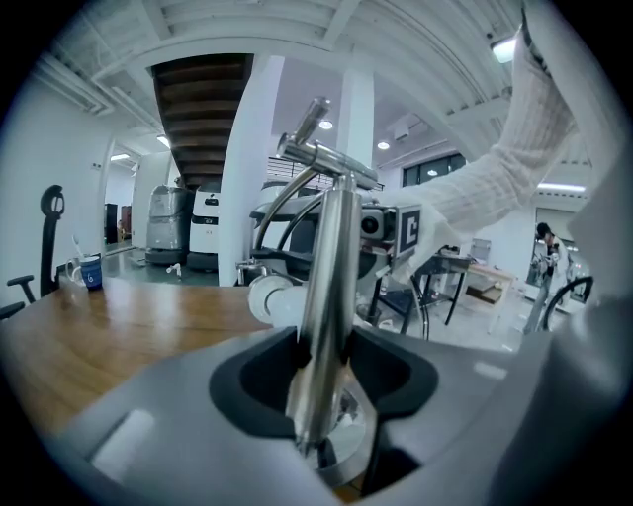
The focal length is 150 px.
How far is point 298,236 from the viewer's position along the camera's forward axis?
126.5 cm

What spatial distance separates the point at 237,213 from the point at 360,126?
3.835ft

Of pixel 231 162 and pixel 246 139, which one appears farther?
pixel 246 139

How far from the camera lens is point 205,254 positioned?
1431mm

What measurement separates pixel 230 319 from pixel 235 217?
1.041 m

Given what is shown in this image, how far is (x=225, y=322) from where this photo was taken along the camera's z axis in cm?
26.1

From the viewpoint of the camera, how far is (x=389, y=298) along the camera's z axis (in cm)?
127.6

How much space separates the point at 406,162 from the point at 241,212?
7.772 meters

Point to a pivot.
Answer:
(318, 153)

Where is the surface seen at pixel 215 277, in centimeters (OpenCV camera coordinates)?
(-108.8, 25.4, 136.3)

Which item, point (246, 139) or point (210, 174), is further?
point (210, 174)

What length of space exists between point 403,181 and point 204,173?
8.056 meters

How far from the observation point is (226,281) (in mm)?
990

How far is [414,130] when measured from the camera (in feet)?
12.923

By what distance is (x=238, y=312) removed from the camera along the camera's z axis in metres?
0.304

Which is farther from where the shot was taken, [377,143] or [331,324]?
[377,143]

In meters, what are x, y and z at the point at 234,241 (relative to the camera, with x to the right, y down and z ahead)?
(-0.685, -0.092, 1.112)

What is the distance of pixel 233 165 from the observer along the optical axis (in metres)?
0.884
